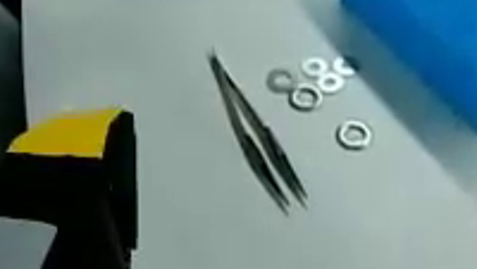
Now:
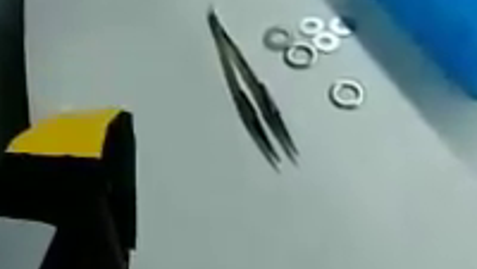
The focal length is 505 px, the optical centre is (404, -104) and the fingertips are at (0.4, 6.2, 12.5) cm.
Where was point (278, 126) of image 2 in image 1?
[286, 169]
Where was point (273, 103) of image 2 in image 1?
[279, 146]
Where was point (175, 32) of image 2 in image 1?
[176, 74]
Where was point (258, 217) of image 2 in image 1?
[266, 256]
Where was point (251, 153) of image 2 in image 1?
[259, 196]
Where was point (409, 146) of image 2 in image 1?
[416, 184]
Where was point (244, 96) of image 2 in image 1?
[250, 139]
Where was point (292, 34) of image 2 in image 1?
[295, 76]
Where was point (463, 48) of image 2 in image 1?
[469, 85]
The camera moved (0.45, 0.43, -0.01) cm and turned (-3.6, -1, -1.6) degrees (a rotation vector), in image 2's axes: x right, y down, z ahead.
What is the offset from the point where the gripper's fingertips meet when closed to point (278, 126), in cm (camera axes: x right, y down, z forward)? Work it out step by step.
In image 1: (286, 169)
Lens distortion: too large to triangulate
Depth ≈ 23.8 cm
Right of the camera ≈ -6.5 cm
Down from the camera ≈ 12.1 cm
From the fingertips = (right, down, depth) - fingertips = (-6.5, 12.1, 23.8) - (0.4, 6.2, 12.5) = (-6.9, 5.9, 11.3) cm
Is that point where the fingertips would close? no
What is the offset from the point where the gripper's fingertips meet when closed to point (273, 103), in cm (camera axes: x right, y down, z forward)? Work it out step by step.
In image 1: (279, 146)
Lens distortion: too large to triangulate
Depth ≈ 25.0 cm
Right of the camera ≈ -7.1 cm
Down from the camera ≈ 11.2 cm
From the fingertips = (right, down, depth) - fingertips = (-7.1, 11.2, 25.0) - (0.4, 6.2, 12.5) = (-7.5, 5.0, 12.5) cm
Is that point where the fingertips would close? no
